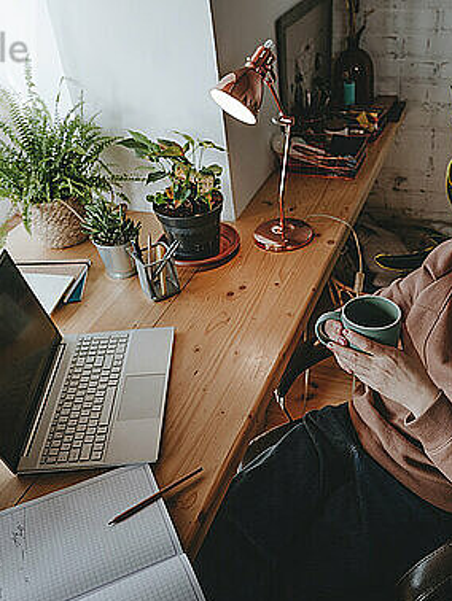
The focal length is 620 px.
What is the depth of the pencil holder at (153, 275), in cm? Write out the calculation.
Edges: (151, 243), (167, 299)
Physical size ~ 14.1 cm
Size in pixels = sqrt((167 - 151)**2 + (299 - 243)**2) = 58 px
Distance = focal length * physical size / size in pixels = 620 * 14.1 / 58 = 150.7 cm
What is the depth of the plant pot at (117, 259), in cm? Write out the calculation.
Edges: (94, 244), (136, 274)
Physical size ~ 13.4 cm
Size in pixels = sqrt((136 - 94)**2 + (274 - 244)**2) = 52 px
Distance = focal length * physical size / size in pixels = 620 * 13.4 / 52 = 159.8 cm
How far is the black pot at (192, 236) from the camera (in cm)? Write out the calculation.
Edges: (154, 212), (222, 212)
Physical size ~ 17.3 cm
Size in pixels = 222 - 154 = 68 px
Distance = focal length * physical size / size in pixels = 620 * 17.3 / 68 = 157.7 cm
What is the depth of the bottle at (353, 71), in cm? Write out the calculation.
Edges: (361, 29), (360, 104)
Physical size ~ 29.1 cm
Size in pixels = sqrt((361 - 360)**2 + (104 - 29)**2) = 75 px
Distance = focal length * physical size / size in pixels = 620 * 29.1 / 75 = 240.6 cm
